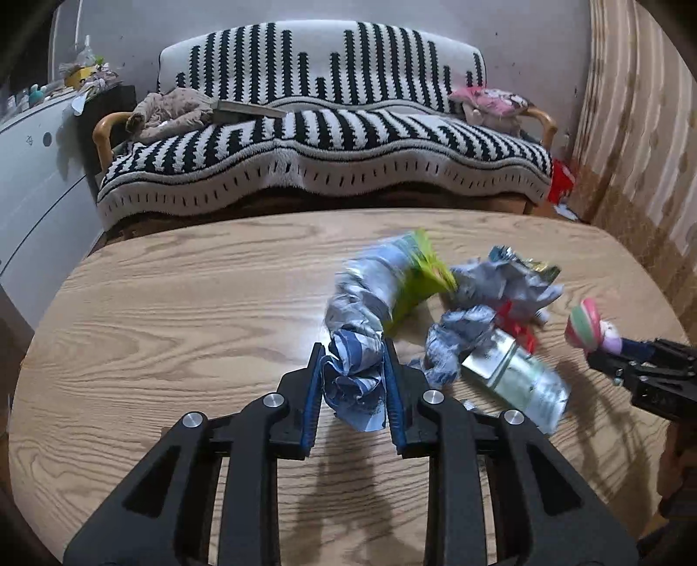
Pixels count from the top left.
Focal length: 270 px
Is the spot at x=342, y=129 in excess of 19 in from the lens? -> yes
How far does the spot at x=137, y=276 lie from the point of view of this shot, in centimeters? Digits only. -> 25.5
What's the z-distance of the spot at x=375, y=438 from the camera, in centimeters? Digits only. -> 15.9
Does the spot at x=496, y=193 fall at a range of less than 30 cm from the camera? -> no
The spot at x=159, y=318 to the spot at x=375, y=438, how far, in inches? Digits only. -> 8.8
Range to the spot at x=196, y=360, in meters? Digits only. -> 0.191
